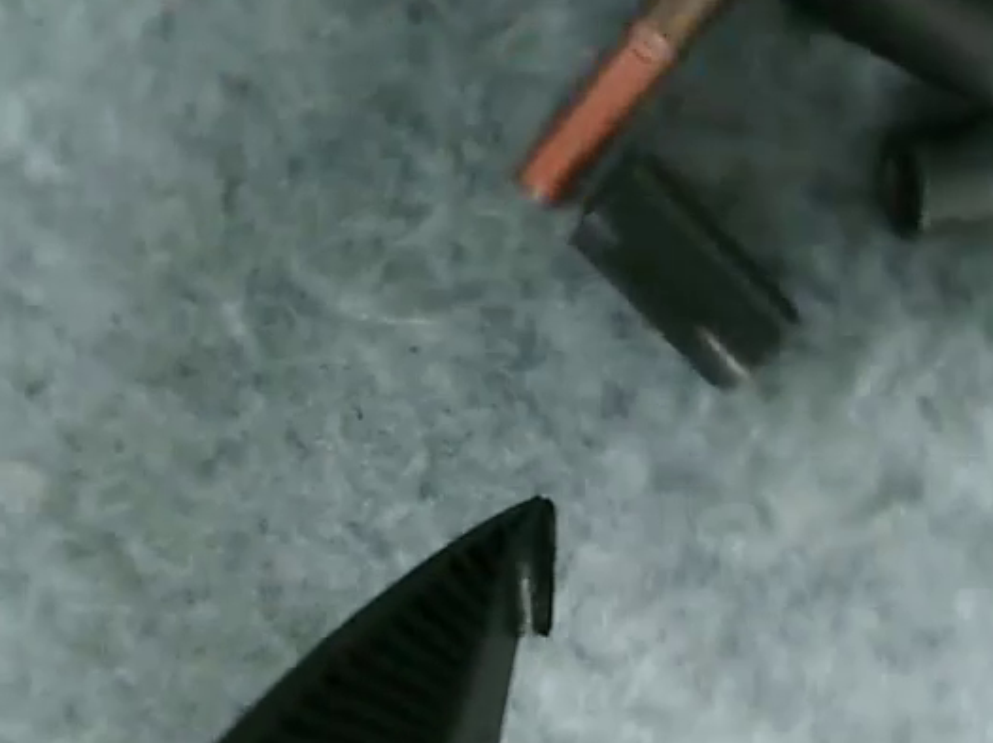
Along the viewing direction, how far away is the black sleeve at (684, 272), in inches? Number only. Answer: 4.9
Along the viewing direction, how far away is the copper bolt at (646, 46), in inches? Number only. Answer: 4.9
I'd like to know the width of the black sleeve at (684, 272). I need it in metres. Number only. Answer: 0.017
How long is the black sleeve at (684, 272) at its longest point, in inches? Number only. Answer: 1.4
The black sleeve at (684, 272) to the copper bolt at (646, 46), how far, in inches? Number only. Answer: 1.3
